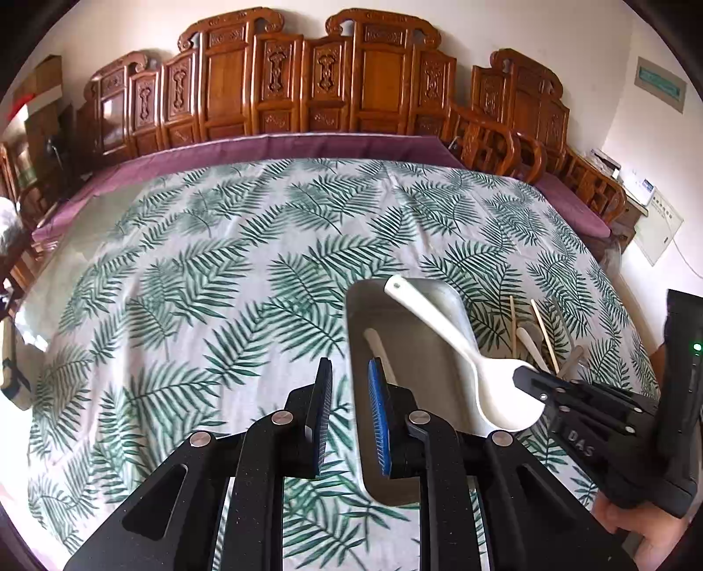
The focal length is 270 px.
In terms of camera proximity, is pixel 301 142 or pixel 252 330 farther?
pixel 301 142

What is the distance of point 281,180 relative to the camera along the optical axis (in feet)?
1.620

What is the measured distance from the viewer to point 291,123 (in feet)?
3.290

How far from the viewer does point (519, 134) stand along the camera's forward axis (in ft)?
2.220

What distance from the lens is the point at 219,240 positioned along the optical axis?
374mm

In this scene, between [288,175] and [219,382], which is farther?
[288,175]

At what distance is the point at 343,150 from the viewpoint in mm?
878

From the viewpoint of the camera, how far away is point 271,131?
1.021 m

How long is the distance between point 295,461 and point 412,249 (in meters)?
0.361

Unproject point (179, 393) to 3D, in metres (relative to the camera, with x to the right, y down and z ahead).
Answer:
(-0.179, 0.099, 0.228)

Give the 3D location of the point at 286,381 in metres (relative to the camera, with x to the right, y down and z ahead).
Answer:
(-0.064, 0.082, 0.254)

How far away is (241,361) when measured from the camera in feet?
0.858

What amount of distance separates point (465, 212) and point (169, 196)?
24.34 inches

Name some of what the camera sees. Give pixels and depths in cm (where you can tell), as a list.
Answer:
- grey rectangular tray (358, 334): 28.8 cm
- spoon (440, 320)
- white fork (377, 352)

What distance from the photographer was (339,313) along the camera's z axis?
30.9 centimetres

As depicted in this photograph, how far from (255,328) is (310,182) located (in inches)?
13.14

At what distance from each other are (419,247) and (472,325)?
146mm

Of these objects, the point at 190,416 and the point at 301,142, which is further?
the point at 301,142
